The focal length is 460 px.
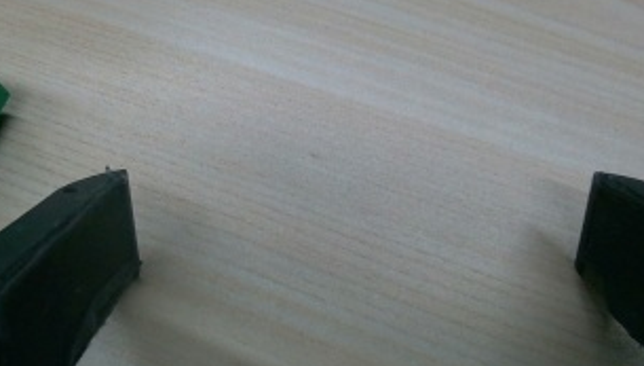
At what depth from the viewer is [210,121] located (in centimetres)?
11.3

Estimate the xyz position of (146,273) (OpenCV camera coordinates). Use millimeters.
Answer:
(-37, 19, 97)

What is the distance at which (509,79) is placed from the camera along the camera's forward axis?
11.8cm

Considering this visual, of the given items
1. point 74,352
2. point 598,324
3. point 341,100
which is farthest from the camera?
point 341,100

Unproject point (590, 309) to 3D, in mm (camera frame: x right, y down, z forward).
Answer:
(54, 26, 95)

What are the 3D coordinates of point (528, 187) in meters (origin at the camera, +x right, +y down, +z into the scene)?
(0.047, 0.001, 0.106)

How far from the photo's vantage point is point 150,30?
4.91 inches

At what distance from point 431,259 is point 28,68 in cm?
11.4

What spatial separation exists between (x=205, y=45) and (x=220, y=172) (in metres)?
0.04

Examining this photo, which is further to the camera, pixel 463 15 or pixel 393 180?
pixel 463 15

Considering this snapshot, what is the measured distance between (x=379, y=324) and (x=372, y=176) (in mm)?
33

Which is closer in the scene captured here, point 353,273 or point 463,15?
point 353,273

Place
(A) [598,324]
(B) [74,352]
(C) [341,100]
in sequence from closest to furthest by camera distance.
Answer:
(B) [74,352] < (A) [598,324] < (C) [341,100]

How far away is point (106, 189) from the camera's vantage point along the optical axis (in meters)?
0.07

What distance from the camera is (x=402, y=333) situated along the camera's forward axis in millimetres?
93

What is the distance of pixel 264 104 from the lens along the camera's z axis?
115 millimetres

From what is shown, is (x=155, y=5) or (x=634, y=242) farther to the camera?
(x=155, y=5)

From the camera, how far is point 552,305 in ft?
0.31

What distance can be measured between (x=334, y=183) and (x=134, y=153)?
48 millimetres

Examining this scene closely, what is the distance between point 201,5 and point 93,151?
0.05m

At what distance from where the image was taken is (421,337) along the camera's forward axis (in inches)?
3.63

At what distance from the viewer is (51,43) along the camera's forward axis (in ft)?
0.40

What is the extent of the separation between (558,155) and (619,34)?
0.149ft
